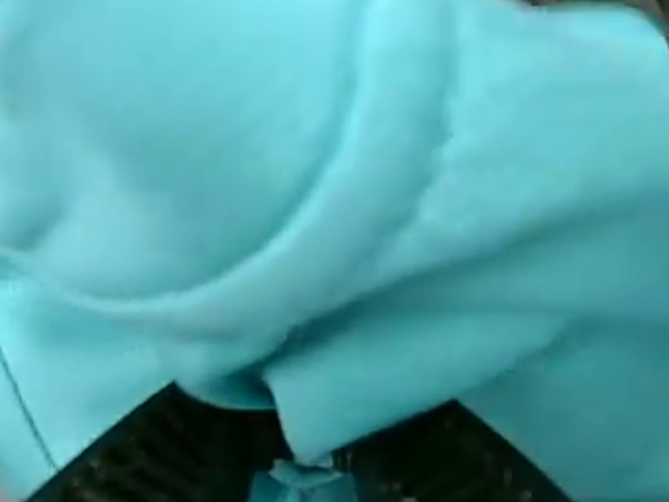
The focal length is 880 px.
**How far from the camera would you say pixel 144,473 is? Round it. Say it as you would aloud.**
Ten centimetres.

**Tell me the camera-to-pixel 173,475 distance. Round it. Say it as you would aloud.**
Ten centimetres.

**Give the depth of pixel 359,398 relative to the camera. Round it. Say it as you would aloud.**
Eleven centimetres.

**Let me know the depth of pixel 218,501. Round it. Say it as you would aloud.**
Ten centimetres.

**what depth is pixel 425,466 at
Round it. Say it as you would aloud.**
Ten centimetres.

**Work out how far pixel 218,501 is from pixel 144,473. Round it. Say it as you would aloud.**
One centimetre.

